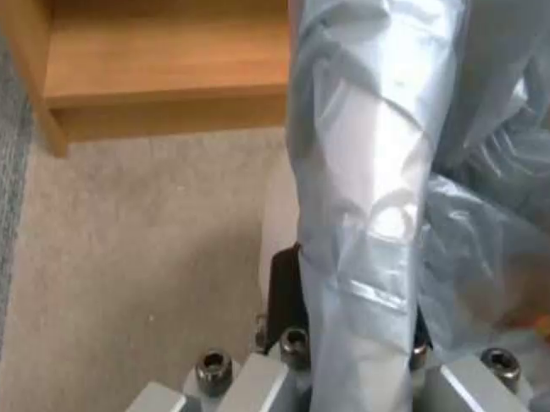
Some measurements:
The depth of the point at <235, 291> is 17 in.
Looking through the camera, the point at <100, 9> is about 19 in away.
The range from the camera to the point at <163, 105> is 19 in.
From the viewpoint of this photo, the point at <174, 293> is 17 in away.
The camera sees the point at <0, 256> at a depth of 17 in.
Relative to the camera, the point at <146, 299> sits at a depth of 17 in.
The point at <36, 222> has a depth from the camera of 18 in.
